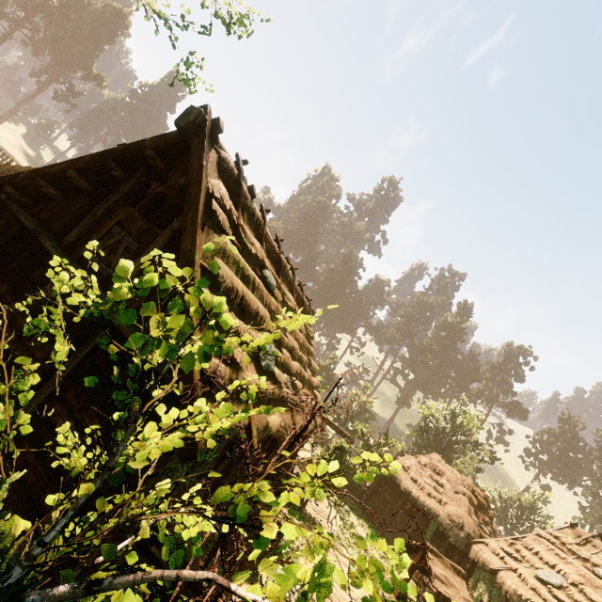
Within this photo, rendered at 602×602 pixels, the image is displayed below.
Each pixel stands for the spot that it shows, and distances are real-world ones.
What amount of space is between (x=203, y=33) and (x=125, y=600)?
40.5ft

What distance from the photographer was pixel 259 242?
922 cm

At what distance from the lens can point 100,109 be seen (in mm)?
73688

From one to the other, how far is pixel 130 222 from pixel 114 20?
84555 millimetres

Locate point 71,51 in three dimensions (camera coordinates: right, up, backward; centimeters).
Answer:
(-4475, 4880, -5881)

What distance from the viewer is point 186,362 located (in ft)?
6.91

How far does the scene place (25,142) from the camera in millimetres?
73188

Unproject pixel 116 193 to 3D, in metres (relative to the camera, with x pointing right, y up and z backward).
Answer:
(-4.24, 2.47, -6.91)

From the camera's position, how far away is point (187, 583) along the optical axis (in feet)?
12.9

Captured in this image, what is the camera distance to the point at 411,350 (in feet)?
213

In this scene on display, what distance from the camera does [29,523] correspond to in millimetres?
2566

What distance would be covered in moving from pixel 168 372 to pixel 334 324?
63041 mm

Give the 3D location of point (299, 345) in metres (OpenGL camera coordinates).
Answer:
(-0.06, -1.87, -12.58)

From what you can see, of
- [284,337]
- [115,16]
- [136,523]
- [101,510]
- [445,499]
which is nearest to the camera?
[101,510]

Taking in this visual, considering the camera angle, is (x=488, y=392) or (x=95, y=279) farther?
(x=488, y=392)

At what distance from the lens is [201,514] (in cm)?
162

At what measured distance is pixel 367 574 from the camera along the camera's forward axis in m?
1.60

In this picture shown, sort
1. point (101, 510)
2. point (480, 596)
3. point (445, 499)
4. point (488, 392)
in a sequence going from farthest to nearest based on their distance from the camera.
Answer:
1. point (488, 392)
2. point (445, 499)
3. point (480, 596)
4. point (101, 510)

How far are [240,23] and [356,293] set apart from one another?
62602 mm

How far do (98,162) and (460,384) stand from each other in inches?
2703

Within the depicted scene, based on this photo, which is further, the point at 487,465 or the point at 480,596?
the point at 487,465

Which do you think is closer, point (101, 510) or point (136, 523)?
point (101, 510)

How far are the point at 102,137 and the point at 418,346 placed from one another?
300ft
